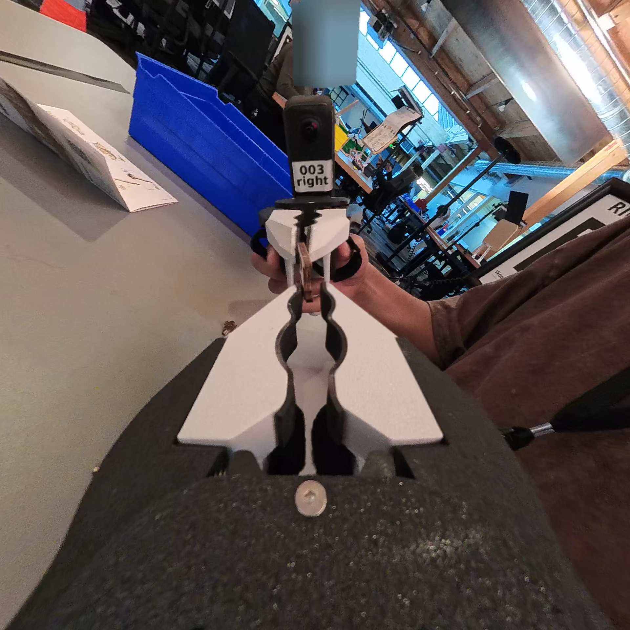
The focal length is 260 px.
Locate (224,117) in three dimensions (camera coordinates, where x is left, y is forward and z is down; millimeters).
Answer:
(179, 526, -393)

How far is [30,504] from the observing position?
0.425 ft

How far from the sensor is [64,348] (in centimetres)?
17.9

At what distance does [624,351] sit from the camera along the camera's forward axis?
228 millimetres

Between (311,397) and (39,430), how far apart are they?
216 millimetres

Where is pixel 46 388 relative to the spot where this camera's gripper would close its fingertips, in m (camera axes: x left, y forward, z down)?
(0.162, 0.007, 0.059)

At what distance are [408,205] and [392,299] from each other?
15.366ft

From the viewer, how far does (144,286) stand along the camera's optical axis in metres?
0.250

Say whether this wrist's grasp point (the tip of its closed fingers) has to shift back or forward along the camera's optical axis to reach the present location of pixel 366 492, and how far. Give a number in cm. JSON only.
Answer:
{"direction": "back", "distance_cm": 10.2}

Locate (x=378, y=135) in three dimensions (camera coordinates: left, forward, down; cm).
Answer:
(-56.1, 232.4, -158.0)

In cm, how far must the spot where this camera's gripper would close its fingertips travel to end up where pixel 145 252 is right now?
22.4

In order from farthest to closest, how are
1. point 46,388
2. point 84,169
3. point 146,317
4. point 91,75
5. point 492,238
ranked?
point 492,238
point 91,75
point 84,169
point 146,317
point 46,388

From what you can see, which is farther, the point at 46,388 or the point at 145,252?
the point at 145,252

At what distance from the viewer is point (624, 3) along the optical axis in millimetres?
2342

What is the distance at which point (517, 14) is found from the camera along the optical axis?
8.966ft

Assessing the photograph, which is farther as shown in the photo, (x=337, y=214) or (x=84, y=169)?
(x=84, y=169)

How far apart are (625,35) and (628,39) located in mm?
50

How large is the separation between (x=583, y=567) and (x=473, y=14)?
463.6 cm

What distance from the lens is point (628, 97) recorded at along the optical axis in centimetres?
256.9

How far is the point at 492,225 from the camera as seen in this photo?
11.858ft

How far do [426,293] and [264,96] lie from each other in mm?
2529

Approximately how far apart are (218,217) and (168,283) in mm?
196

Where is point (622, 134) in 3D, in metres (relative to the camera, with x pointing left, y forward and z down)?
(-3.194, 2.744, -1.875)

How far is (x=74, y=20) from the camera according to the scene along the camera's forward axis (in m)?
1.219

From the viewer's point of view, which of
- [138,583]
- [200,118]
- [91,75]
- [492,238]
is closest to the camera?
[138,583]

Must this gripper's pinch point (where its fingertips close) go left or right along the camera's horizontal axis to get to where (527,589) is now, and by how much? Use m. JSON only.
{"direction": "right", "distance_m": 0.032}

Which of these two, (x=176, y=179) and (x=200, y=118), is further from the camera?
(x=176, y=179)
